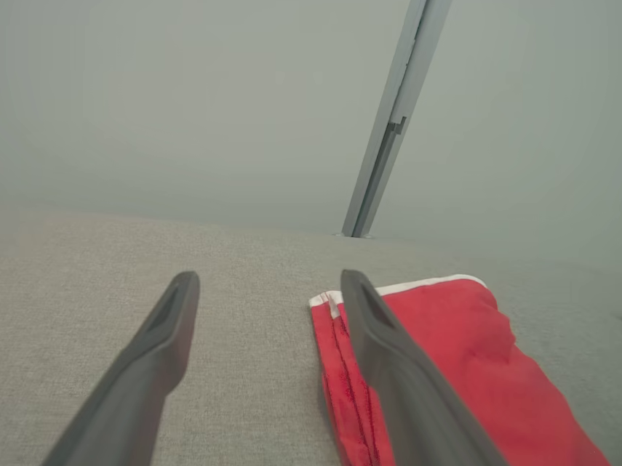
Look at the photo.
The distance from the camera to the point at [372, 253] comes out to 18 inches.
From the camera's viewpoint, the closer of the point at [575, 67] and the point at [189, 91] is the point at [189, 91].
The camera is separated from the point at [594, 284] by 21 inches.
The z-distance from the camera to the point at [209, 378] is 9 inches.
